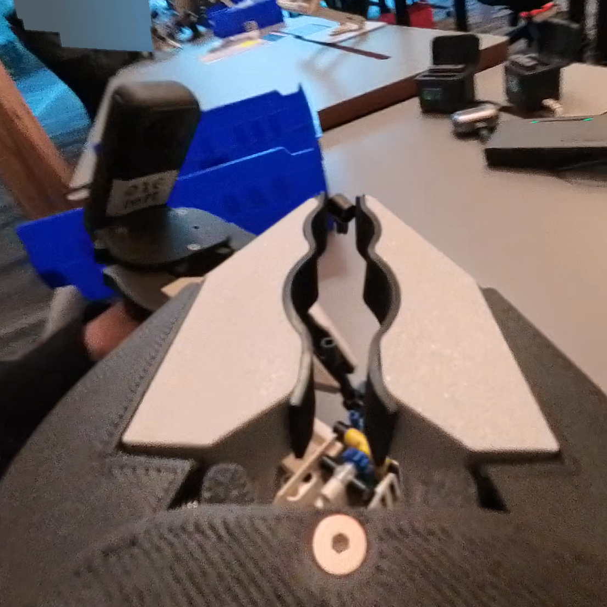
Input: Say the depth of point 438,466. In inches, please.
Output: Around 3 in.
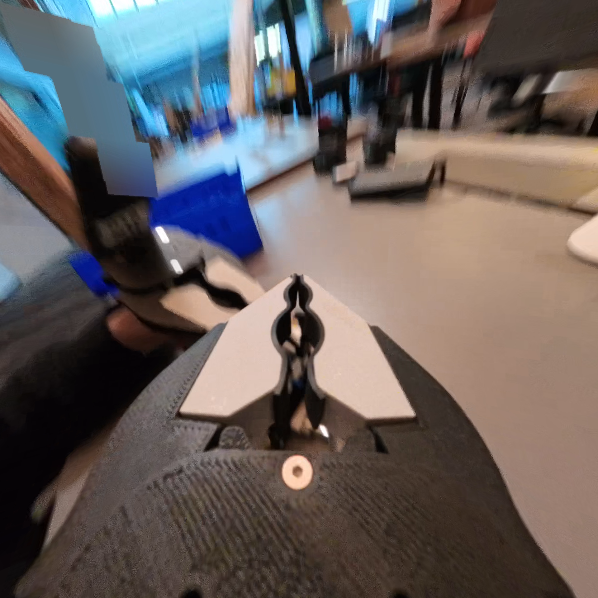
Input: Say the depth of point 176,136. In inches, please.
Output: Around 79 in.
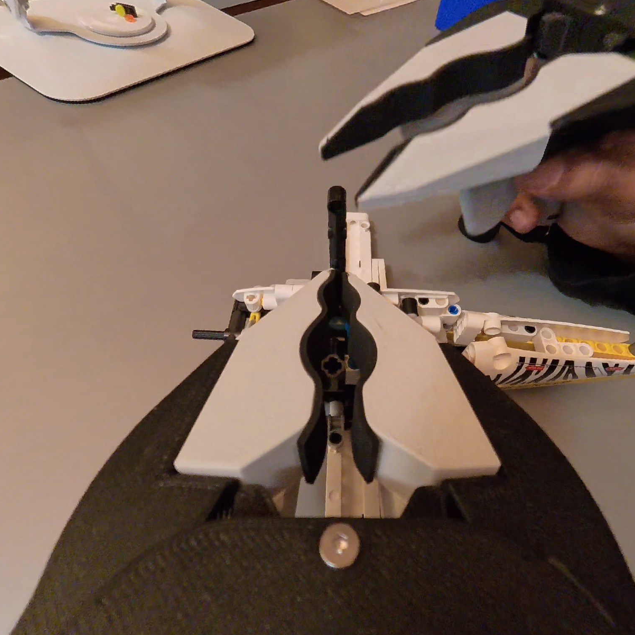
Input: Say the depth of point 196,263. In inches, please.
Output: Around 9 in.
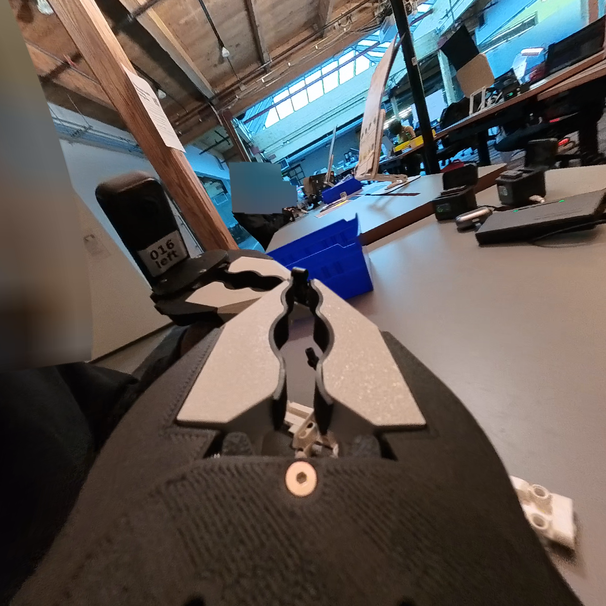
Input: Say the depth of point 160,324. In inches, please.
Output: Around 163 in.
